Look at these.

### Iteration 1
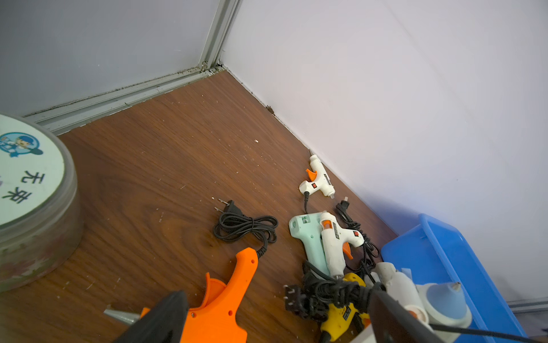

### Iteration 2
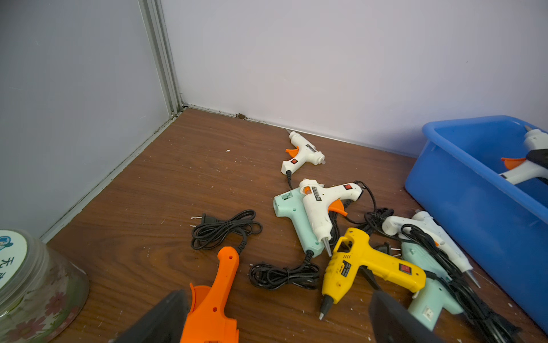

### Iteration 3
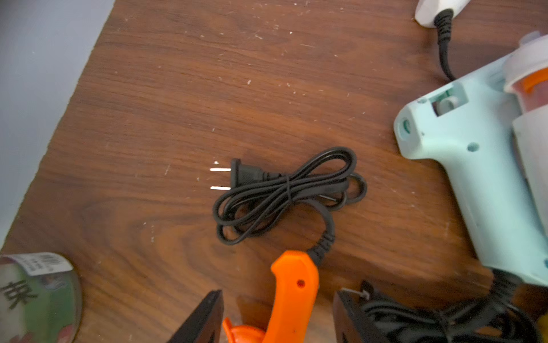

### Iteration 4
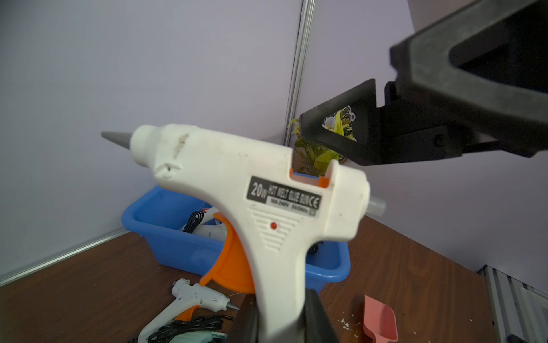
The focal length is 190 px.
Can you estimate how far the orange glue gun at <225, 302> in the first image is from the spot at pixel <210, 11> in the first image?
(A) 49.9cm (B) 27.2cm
A
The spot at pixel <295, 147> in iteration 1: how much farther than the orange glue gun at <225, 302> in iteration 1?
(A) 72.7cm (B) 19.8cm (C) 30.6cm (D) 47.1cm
C
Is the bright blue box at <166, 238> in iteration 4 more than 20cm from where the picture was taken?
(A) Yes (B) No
A
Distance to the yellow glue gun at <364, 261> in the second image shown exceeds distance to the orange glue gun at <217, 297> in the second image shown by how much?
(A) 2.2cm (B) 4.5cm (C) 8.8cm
B
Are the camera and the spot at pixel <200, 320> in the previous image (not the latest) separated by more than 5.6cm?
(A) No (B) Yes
B
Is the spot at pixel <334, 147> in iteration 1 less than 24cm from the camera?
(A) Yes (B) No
B
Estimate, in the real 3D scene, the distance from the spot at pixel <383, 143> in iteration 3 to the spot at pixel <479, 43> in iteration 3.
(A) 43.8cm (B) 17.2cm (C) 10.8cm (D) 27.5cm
C
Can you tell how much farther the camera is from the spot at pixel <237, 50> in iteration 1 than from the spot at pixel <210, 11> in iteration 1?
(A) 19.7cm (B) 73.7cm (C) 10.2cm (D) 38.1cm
C
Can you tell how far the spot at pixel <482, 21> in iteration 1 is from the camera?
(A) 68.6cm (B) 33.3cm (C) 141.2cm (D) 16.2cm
B
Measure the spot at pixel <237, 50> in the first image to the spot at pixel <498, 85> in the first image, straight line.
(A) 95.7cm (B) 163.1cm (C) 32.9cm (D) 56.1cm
D
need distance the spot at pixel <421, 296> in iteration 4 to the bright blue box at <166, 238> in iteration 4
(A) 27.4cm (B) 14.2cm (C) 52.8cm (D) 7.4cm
C
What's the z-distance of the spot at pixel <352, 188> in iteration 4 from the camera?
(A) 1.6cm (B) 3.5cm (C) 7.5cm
C
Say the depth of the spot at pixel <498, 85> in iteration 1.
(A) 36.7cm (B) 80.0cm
A
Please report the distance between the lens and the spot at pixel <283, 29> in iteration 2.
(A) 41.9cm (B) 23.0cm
A
